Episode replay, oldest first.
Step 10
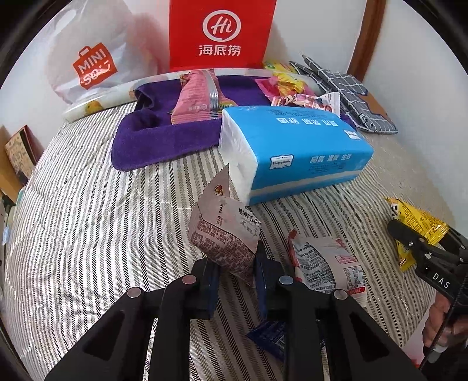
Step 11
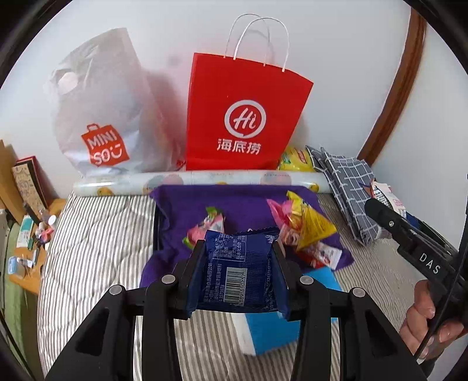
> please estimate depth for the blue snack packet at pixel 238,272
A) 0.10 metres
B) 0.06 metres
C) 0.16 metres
A
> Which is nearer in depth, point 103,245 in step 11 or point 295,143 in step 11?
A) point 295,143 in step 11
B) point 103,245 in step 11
B
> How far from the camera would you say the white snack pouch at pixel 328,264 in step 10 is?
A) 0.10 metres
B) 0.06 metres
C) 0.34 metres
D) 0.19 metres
A
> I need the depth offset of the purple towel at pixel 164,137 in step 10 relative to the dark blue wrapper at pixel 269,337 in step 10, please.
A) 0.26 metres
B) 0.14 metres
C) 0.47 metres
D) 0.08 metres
D
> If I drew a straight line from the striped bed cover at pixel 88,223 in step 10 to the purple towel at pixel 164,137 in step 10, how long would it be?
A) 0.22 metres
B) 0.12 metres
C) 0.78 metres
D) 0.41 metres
B
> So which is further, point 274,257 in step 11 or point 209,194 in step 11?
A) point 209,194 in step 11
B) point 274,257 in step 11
A
